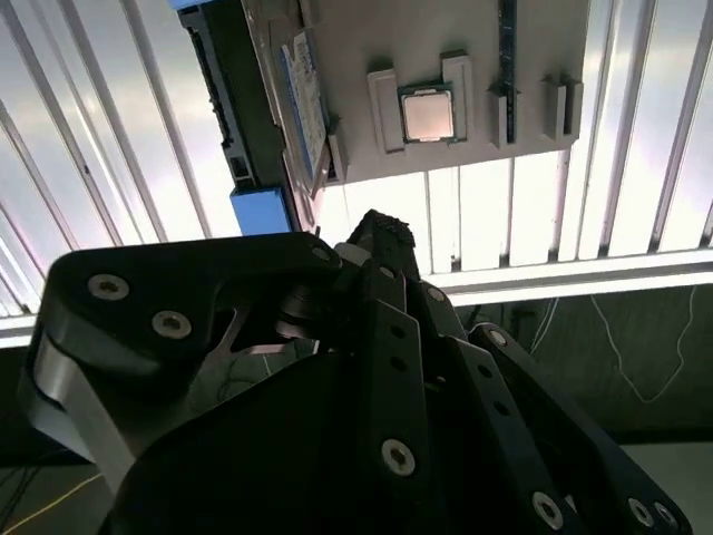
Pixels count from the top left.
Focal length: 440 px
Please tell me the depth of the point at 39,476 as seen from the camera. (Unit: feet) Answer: 5.9 feet
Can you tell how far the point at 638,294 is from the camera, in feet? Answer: 4.6 feet
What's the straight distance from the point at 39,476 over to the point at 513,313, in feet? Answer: 6.5 feet
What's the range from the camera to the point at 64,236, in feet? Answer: 1.2 feet
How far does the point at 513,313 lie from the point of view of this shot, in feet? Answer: 4.7 feet
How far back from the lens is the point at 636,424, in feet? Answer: 5.5 feet
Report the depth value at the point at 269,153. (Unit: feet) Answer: 0.5 feet
